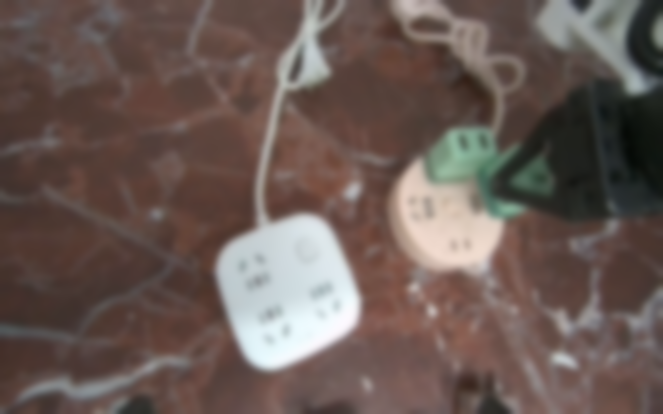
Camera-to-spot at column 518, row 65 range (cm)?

36.8 centimeters

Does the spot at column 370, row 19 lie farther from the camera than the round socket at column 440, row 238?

Yes

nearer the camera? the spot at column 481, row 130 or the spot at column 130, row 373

The spot at column 130, row 373

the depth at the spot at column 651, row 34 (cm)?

17.6 centimeters

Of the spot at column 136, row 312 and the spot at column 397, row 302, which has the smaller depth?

The spot at column 136, row 312

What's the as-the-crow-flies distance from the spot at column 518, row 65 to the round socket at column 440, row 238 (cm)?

20.6 centimeters

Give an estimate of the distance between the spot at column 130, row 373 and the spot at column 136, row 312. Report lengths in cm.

4.1 centimeters

